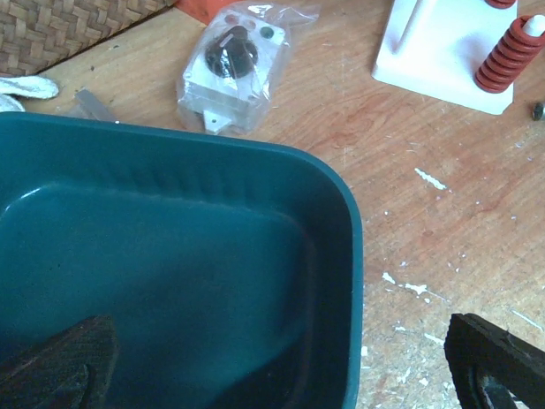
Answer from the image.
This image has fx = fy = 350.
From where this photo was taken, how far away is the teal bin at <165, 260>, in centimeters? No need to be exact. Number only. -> 23
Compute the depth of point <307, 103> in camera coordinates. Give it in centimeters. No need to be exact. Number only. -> 30
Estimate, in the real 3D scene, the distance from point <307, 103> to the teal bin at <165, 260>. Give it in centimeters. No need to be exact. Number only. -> 17
